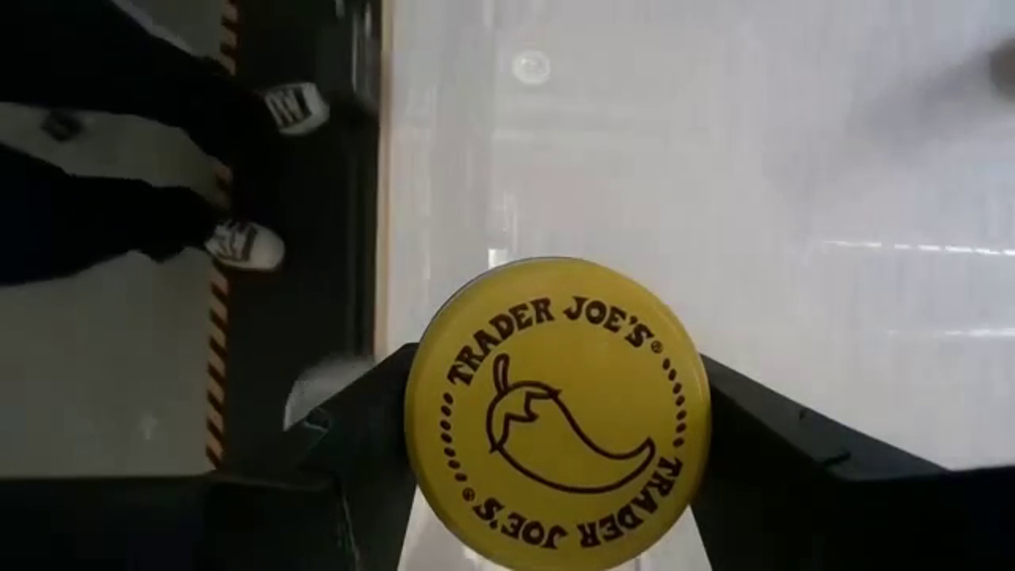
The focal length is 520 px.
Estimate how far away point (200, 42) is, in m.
1.212
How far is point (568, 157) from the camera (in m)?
0.350
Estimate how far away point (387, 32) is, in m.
0.355
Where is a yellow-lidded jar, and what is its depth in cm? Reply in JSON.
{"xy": [554, 416], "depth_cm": 7.7}
